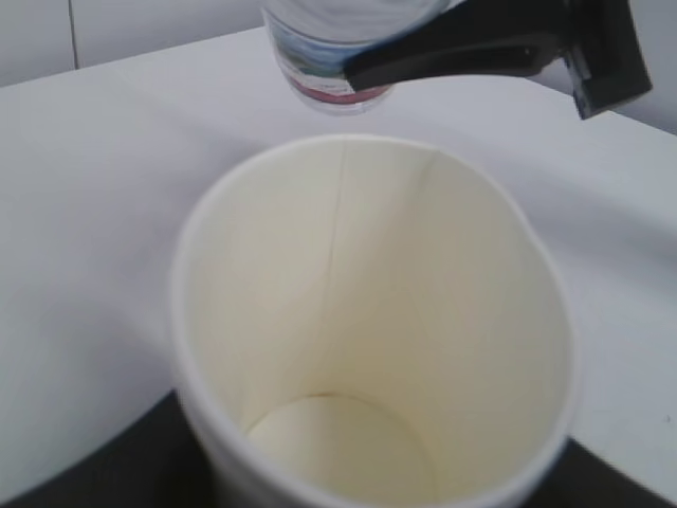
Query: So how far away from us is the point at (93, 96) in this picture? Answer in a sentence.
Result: I'd say 36.3 centimeters.
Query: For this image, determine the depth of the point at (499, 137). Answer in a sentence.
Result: It's 46.1 centimeters away.
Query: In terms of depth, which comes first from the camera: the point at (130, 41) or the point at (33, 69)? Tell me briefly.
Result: Looks like the point at (33, 69).
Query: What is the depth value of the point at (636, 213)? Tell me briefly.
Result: Somewhere near 39.1 centimeters.
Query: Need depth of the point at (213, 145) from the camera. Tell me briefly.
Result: Approximately 34.3 centimeters.
